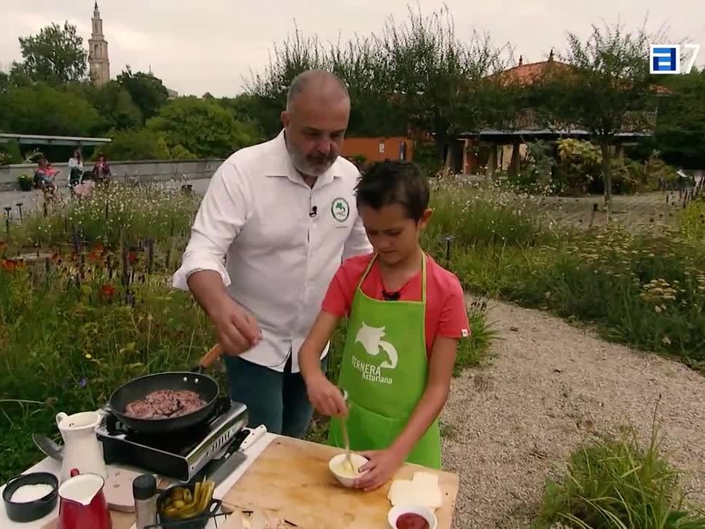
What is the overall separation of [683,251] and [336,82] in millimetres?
5169

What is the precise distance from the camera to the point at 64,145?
2944cm

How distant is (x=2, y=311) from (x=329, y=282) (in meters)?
2.25

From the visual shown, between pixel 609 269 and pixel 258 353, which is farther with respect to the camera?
pixel 609 269

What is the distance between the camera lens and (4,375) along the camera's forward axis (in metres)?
2.75

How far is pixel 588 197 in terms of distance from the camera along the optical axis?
1592cm

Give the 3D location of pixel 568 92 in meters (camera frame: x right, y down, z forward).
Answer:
(4.60, -3.69, 12.22)

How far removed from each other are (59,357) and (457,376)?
9.28ft

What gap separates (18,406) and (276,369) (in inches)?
60.7

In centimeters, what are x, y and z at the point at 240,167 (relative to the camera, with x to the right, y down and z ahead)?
(-41, -36, 201)

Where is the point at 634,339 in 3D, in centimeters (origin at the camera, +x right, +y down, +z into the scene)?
(248, 66, 508)

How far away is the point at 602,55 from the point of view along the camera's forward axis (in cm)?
1154

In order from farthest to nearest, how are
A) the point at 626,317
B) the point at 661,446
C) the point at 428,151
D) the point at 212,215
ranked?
the point at 428,151, the point at 626,317, the point at 661,446, the point at 212,215

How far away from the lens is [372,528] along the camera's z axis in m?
1.32

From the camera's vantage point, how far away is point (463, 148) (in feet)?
80.8

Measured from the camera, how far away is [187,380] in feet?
5.37

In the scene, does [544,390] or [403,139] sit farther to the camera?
[403,139]

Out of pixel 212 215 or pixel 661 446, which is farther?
pixel 661 446

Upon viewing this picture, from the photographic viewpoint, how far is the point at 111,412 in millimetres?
1492

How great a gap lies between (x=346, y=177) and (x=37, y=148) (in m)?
30.7

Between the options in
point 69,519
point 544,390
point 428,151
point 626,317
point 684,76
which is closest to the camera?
point 69,519

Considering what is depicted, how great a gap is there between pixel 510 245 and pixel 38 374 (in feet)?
20.1

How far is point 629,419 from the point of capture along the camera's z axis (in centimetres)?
373
